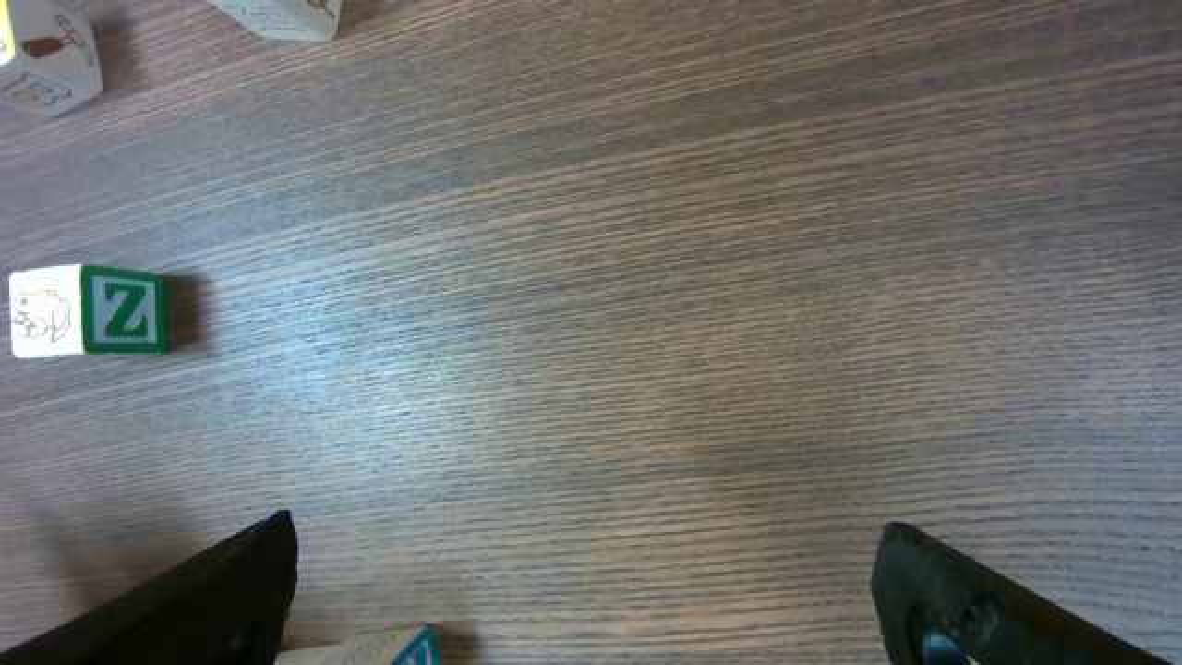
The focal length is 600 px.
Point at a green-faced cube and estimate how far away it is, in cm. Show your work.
Position in the image: (84, 307)
Endpoints: (85, 266), (89, 353)
Size in pixels = √((89 − 85)² + (353 − 266)²) = 87 px
Physical size ≈ 2.8 cm
Depth = focal length × physical size / size in pixels = 600 × 2.8 / 87 = 19.3 cm
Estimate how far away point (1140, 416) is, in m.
0.154
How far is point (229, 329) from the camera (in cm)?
21.5
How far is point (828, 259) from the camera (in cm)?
17.1
